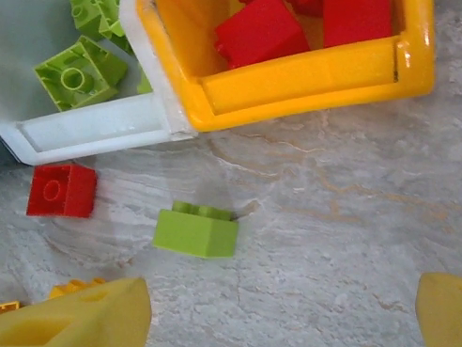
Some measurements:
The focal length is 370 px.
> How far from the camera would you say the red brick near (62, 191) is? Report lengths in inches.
Approximately 9 inches.
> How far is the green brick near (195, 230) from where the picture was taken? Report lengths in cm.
Roughly 18 centimeters from the viewpoint.
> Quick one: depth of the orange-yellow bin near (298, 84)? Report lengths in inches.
The camera is 7 inches from the orange-yellow bin near (298, 84).
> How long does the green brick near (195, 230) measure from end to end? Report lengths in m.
It comes to about 0.04 meters.
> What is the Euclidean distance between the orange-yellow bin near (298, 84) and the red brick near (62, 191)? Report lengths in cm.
That's roughly 16 centimeters.
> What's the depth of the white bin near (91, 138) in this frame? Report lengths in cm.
I'd estimate 21 centimeters.
